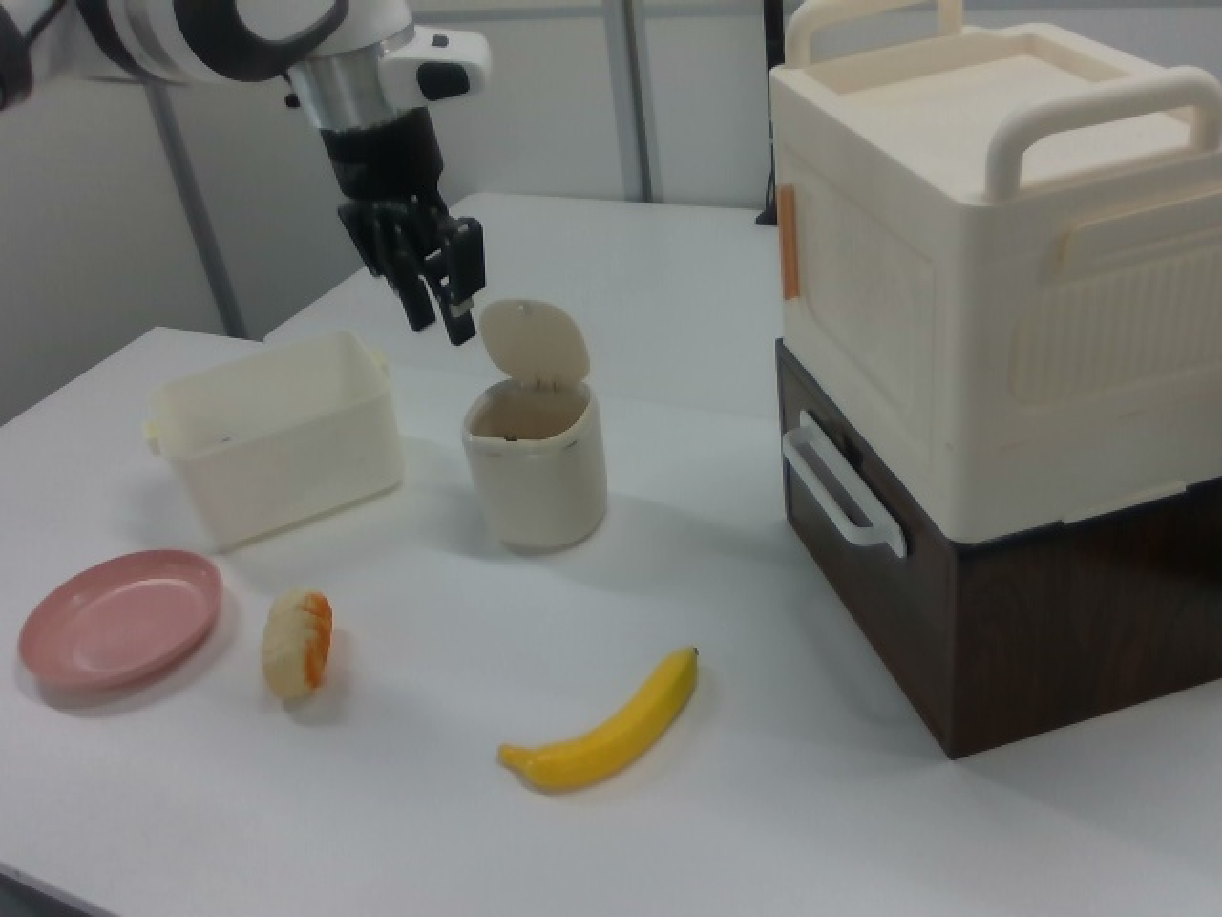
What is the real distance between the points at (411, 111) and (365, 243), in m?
0.121
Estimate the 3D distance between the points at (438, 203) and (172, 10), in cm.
22.3
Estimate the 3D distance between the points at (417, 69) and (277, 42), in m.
0.109
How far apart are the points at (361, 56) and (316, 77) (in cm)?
3.4
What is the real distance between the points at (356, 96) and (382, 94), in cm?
1.7
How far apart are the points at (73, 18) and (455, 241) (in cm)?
26.3
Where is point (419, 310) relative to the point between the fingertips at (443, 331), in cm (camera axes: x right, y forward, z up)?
-2.0, 0.6, 1.7
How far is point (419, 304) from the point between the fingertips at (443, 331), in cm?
3.0
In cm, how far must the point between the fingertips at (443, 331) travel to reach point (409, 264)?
5.7
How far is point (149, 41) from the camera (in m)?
0.664
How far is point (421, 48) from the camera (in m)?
0.752
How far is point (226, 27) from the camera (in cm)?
64.5
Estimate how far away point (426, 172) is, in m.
0.800
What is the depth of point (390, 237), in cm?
85.1
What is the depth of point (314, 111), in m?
0.764
